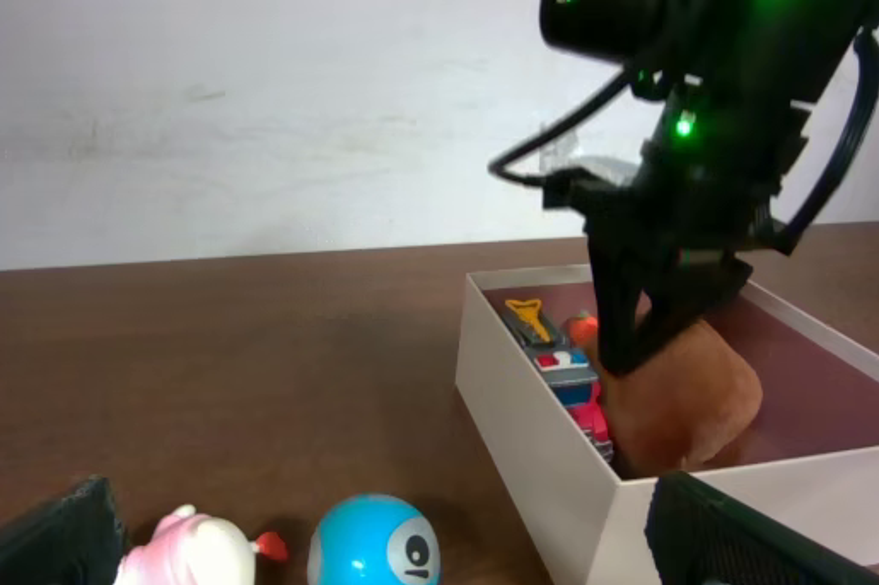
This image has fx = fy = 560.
Q1. If this photo is mirrored horizontally, which side of the blue ball near 372,568 will the brown plush near 683,403 be on, left or right?
[a] right
[b] left
A1. [b]

Q2. With pixel rows counted downward from the top edge, which has the smaller row number, the brown plush near 683,403 or the blue ball near 372,568?
[a] the blue ball
[b] the brown plush
A2. [b]

Q3. To narrow the gap between the blue ball near 372,568 and the brown plush near 683,403 by nudging only the brown plush near 683,403, which side of the brown plush near 683,403 do you touch, right or left, in the camera's view?
[a] right
[b] left
A3. [a]

Q4. Of the blue ball near 372,568 and the brown plush near 683,403, is the blue ball near 372,568 the one that isn't nearer the camera?
[a] yes
[b] no
A4. [b]

Q5. If the blue ball near 372,568 were perfectly sharp in this shot, would any blur on the brown plush near 683,403 come from it being behind the focus or in front of the focus?
[a] in front of the focus
[b] behind the focus
A5. [b]

